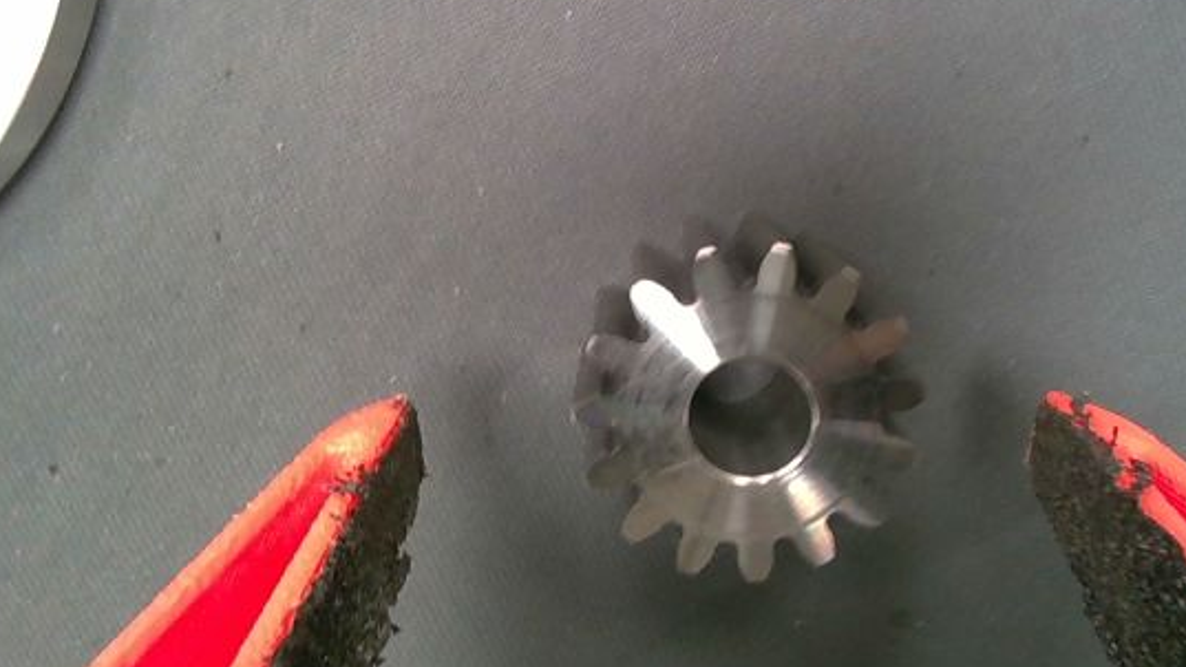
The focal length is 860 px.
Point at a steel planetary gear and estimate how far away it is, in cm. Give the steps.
Location: (738, 396)
Opposite edges: (604, 487), (903, 325)
Span in the image = sqrt((903 - 604)^2 + (487 - 325)^2) = 340 px
True span: about 4.3 cm
Depth = focal length * true span / span in the image = 860 * 4.3 / 340 = 10.9 cm
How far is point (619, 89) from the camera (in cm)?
11.7
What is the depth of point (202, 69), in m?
0.115
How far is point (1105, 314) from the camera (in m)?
0.125
